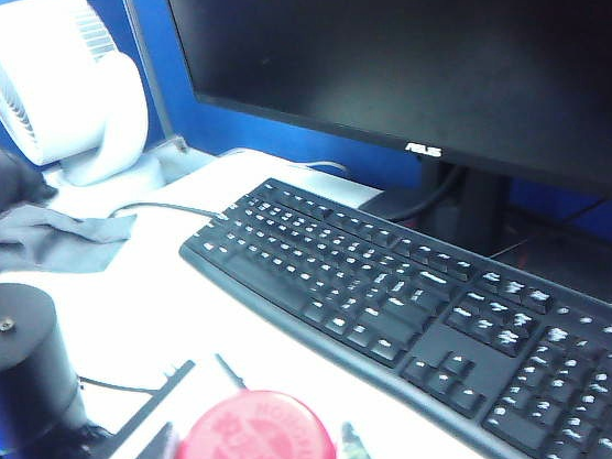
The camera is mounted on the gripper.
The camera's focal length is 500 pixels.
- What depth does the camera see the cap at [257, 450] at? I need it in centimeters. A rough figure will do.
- 9 centimeters
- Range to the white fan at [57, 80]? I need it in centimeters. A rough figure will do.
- 62 centimeters
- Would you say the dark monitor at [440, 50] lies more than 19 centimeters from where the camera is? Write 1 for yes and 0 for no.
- 1
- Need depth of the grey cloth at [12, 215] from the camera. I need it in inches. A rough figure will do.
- 23 inches
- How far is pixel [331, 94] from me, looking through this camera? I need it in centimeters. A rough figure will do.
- 43 centimeters
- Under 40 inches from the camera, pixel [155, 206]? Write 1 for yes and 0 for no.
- 1
